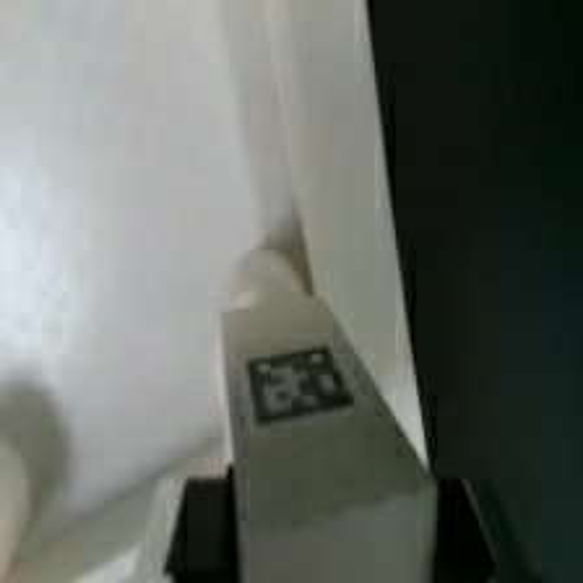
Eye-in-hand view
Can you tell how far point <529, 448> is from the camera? 17.3 cm.
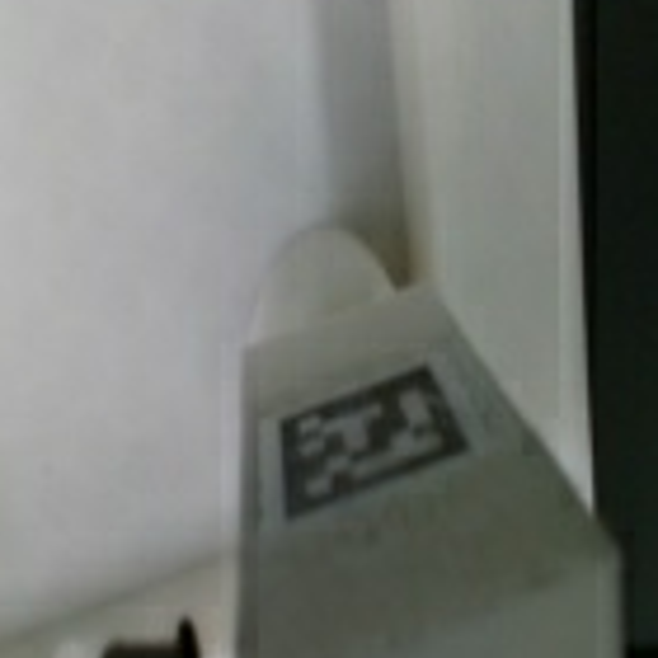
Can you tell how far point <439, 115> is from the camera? 12.3 cm.
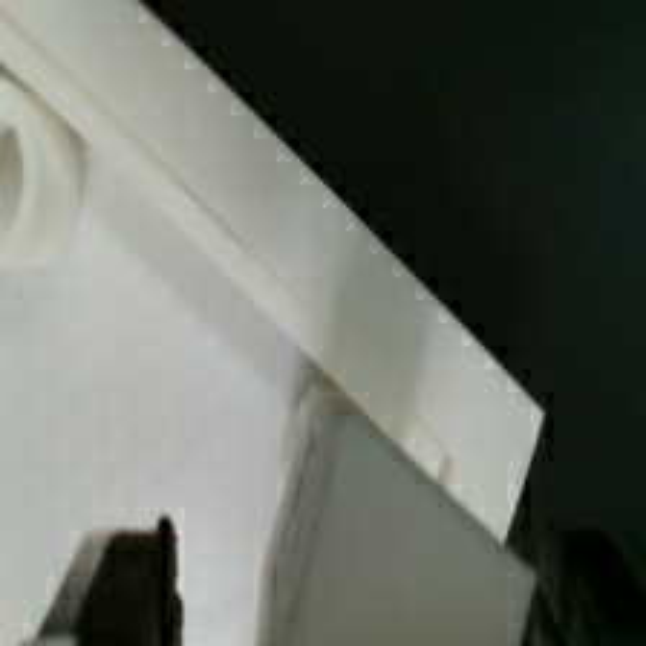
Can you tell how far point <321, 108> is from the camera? 15.5 cm.
